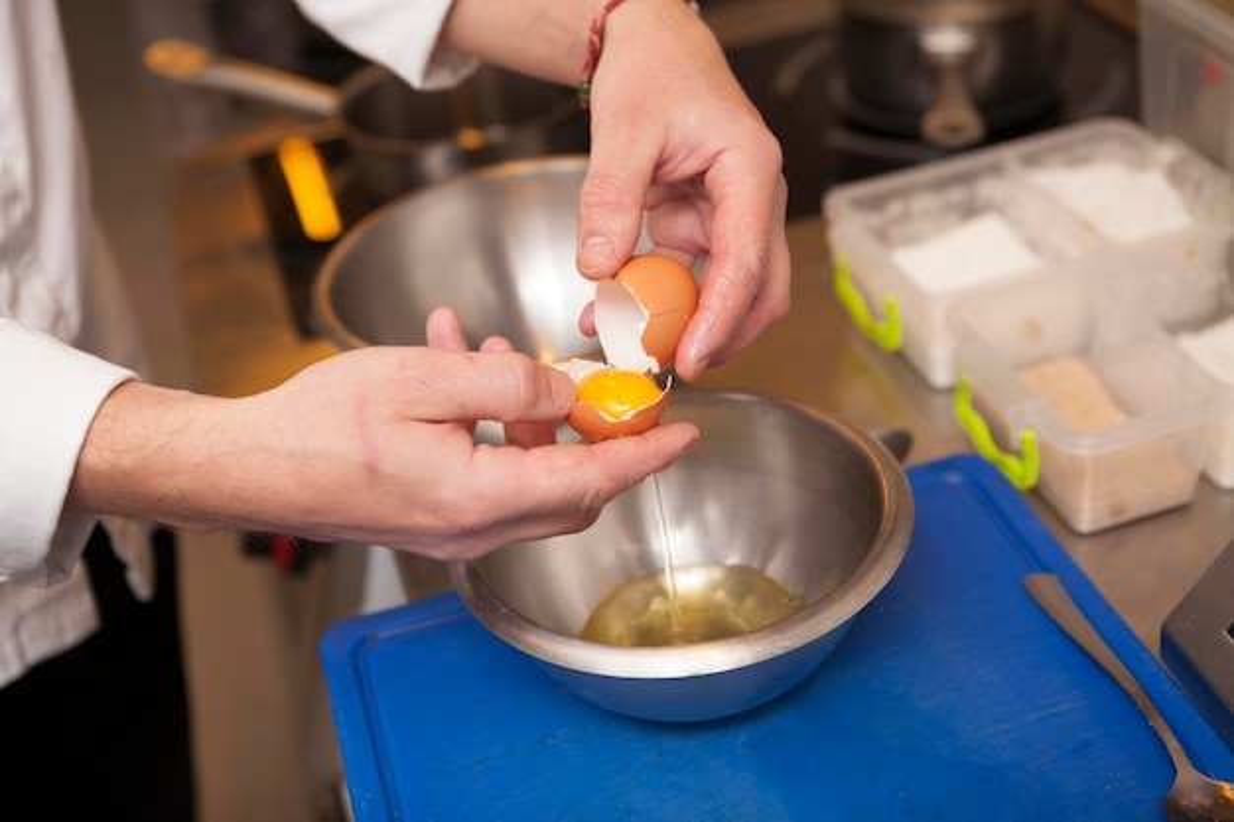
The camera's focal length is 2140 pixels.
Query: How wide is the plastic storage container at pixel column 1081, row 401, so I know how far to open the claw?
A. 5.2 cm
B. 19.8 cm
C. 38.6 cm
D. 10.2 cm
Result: D
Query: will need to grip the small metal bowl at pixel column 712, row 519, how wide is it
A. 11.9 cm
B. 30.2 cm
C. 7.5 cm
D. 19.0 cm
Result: D
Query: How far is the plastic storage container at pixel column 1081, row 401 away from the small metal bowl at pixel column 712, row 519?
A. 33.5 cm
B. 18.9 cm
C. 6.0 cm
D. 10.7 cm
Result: B
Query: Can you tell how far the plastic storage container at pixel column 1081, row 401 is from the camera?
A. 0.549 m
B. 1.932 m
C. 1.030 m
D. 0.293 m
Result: C
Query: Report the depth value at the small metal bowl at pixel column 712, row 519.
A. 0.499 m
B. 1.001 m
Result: B
